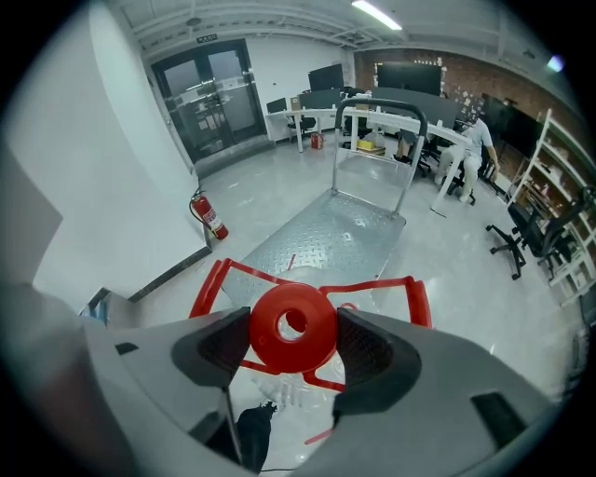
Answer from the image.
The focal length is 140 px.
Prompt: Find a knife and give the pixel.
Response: This image doesn't seem to have a knife in it.

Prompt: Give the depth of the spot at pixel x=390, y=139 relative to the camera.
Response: 2.6m

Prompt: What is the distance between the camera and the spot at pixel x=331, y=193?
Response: 1.1m

